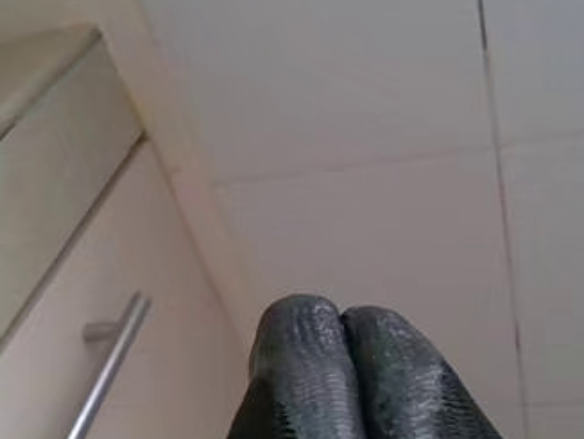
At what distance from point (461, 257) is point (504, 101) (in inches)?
4.73

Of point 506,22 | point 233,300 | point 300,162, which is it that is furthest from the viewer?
point 233,300

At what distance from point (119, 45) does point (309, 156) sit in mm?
138

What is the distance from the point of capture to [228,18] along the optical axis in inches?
16.96

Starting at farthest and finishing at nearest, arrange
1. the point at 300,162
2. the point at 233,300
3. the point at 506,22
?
the point at 233,300, the point at 300,162, the point at 506,22

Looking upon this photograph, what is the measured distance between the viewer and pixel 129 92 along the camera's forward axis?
47.3 cm

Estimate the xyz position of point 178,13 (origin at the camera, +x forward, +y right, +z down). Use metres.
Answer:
(0.435, -0.068, -0.122)

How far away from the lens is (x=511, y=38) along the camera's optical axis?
40.4cm

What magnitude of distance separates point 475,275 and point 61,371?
0.286 metres

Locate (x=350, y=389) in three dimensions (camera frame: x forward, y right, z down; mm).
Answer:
(70, 6, 17)

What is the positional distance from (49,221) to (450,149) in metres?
0.241

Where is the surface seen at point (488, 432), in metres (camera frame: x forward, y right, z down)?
(0.066, 0.018, 0.020)

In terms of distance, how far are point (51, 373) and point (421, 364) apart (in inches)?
12.77

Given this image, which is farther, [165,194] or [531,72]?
[165,194]

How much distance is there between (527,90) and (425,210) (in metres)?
0.103

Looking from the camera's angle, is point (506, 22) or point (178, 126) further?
point (178, 126)

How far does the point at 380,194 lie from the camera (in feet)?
1.576

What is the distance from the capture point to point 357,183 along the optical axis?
18.87 inches

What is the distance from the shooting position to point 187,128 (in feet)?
1.578

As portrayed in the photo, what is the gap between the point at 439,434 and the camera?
0.208 ft

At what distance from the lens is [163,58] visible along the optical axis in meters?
0.455

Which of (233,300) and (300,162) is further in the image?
(233,300)

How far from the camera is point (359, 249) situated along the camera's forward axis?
512mm
